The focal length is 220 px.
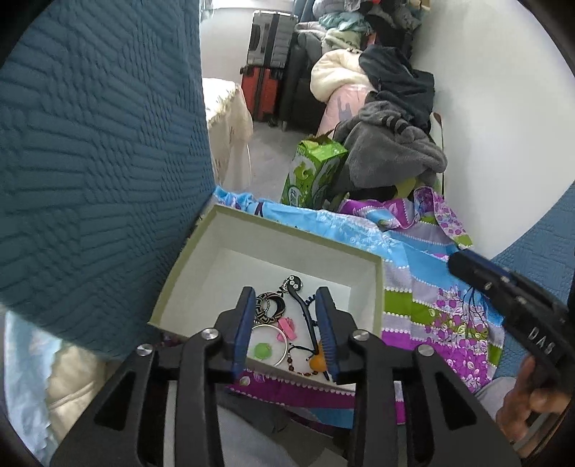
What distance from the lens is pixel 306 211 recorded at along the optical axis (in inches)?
17.53

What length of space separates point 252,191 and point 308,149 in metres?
0.440

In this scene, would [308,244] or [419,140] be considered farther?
[419,140]

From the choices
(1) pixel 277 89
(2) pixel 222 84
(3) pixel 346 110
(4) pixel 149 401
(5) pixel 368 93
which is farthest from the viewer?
(1) pixel 277 89

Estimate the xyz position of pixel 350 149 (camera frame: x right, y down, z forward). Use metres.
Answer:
(0.247, -0.330, 0.764)

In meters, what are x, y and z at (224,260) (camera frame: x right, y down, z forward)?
(-0.100, 0.039, 0.357)

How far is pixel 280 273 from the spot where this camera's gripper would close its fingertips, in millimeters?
231

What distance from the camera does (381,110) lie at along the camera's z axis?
0.634 m

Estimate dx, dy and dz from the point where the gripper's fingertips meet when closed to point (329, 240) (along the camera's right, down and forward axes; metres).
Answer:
(0.057, -0.031, 0.151)

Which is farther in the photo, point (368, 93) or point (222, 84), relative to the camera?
point (368, 93)

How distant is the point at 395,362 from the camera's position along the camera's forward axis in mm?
61

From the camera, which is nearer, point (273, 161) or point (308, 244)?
point (308, 244)

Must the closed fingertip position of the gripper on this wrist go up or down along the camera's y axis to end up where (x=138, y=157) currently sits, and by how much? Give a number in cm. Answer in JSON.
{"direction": "up", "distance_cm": 11.2}

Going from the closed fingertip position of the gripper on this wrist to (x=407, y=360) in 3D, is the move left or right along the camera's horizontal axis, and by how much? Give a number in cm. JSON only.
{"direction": "right", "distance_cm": 4.4}

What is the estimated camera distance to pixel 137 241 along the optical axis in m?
0.194

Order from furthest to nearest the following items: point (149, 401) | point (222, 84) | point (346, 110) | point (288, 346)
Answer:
point (346, 110) → point (222, 84) → point (288, 346) → point (149, 401)

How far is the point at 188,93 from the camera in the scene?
221 mm

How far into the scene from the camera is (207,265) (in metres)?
0.324

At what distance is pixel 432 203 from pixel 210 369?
0.763 m

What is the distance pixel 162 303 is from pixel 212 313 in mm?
107

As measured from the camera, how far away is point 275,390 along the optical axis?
0.252m

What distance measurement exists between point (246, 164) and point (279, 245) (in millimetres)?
568

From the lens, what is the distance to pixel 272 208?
43.9 cm

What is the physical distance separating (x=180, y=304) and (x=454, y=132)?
1095 millimetres

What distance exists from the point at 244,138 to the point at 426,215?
2.147 ft

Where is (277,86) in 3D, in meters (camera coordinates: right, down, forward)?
(-0.050, -0.984, 1.206)

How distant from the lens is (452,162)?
0.686m
